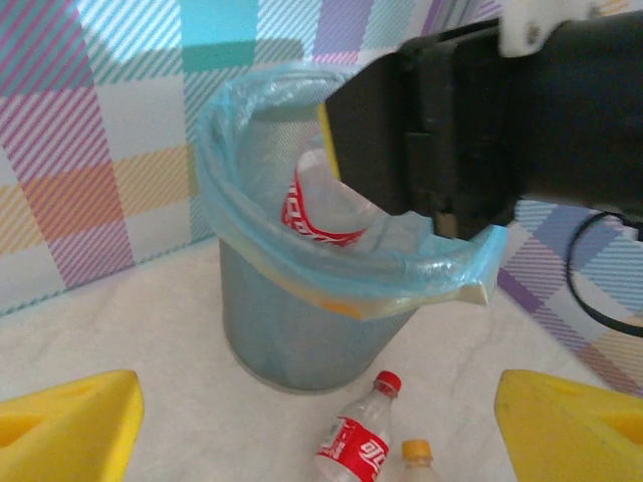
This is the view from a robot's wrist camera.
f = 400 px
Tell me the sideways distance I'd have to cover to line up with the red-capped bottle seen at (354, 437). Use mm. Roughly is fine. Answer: Right: 38 mm
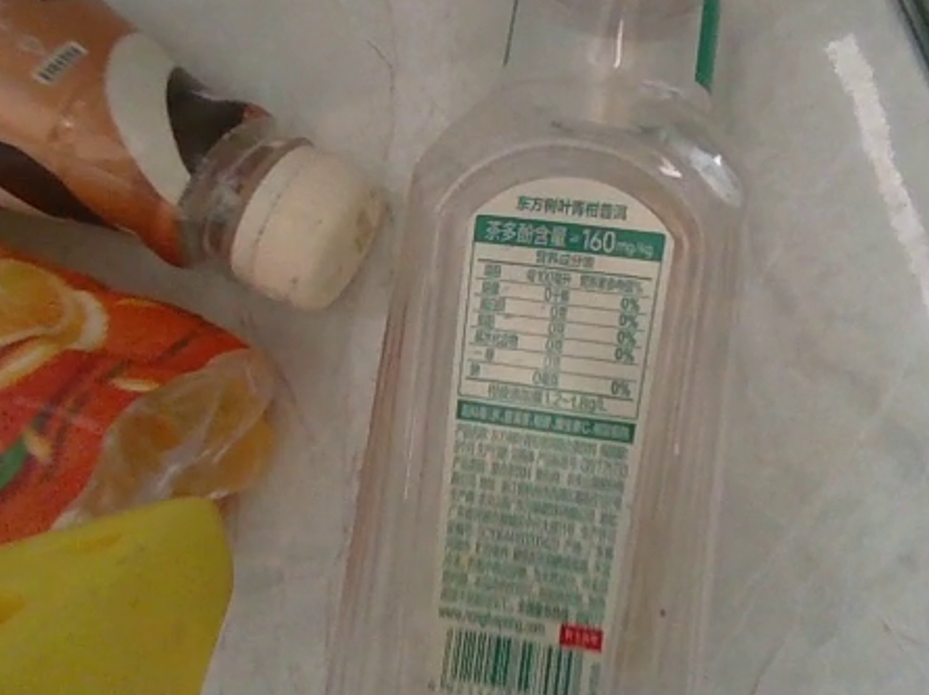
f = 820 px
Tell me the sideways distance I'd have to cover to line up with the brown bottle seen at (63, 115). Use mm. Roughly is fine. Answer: Left: 99 mm
